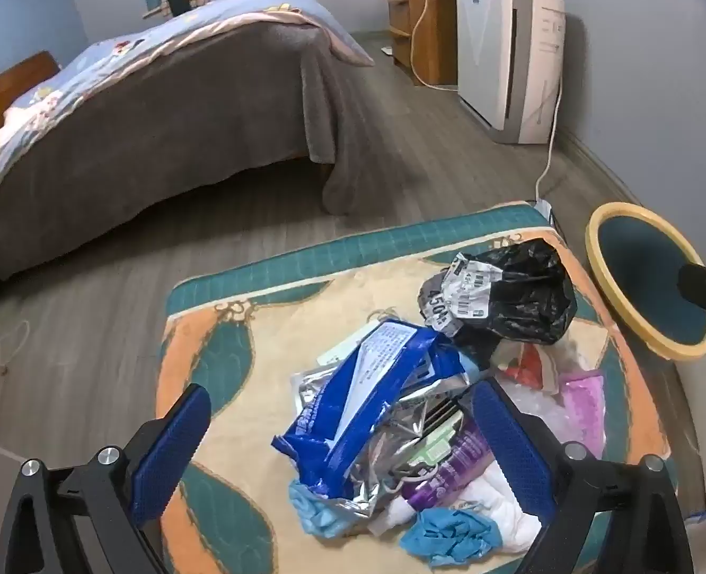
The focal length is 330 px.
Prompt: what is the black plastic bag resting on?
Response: it's on the padded surface with the cream, green and orange pattern.

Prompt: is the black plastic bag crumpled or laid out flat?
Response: crumpled up

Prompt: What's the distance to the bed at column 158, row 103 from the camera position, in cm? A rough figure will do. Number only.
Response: 56

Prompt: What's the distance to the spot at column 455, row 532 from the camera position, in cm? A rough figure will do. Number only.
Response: 18

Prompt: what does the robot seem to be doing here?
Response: it looks like it's about to pick up or sort a pile of wrappers and other trash.

